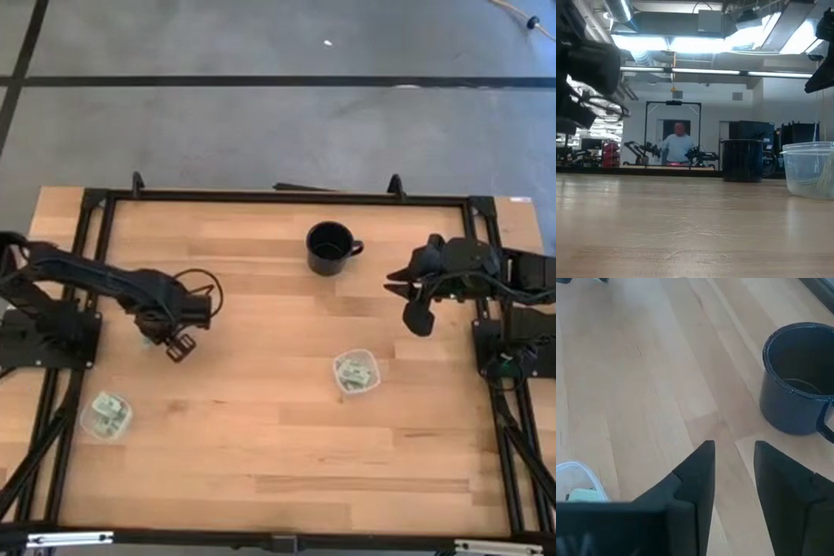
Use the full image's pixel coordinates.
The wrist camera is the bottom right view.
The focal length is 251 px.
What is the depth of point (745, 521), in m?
0.258
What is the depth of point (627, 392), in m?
0.343
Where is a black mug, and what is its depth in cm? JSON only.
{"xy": [814, 378], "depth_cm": 31.6}
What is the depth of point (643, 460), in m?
0.293
